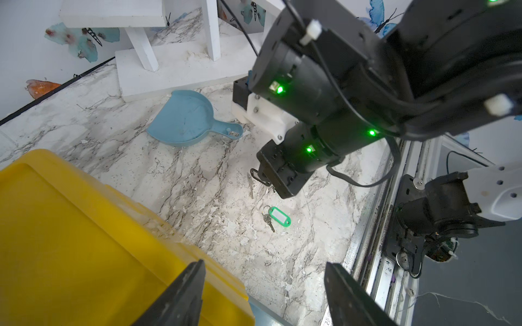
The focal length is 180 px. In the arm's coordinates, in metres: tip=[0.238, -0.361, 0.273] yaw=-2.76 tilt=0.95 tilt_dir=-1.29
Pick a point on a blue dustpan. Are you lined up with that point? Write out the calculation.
Blue dustpan: at (186, 118)
Going straight down, the gripper lands at: (243, 268)
Error right in the image ≈ -0.145 m
Error up in the image ≈ 0.286 m
Image right, in the arm's axes = (cos(yaw), sin(yaw)) = (cos(-2.76), sin(-2.76)) = (-0.928, -0.372)
Image up, in the arm's axes = (-sin(yaw), cos(yaw)) = (0.372, -0.928)
Move = error right * image right + error up * image up = -0.145 * (-0.928, -0.372) + 0.286 * (0.372, -0.928) = (0.241, -0.211) m
Target = tip + move = (0.238, -0.361) + (0.241, -0.211) = (0.479, -0.572) m
Distance to move = sqrt(0.241^2 + (-0.211)^2) = 0.320 m
Lined up (within 0.02 m)? 0.320 >= 0.02, so no
